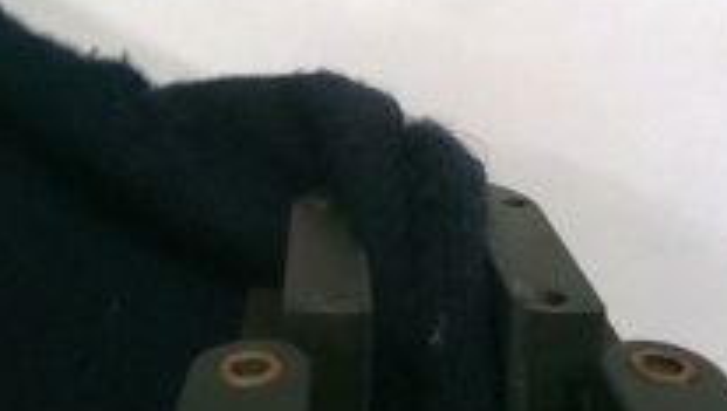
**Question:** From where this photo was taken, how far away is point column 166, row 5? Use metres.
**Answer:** 0.195 metres or so.

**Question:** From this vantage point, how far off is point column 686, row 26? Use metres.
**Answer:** Somewhere near 0.183 metres.

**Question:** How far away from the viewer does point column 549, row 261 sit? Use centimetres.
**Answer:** Maybe 8.7 centimetres.

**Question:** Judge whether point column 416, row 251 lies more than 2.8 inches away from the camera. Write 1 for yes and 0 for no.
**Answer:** 1

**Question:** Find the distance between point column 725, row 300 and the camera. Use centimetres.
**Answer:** Its depth is about 15.2 centimetres.

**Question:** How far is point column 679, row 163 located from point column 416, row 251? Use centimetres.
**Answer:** About 9.9 centimetres.

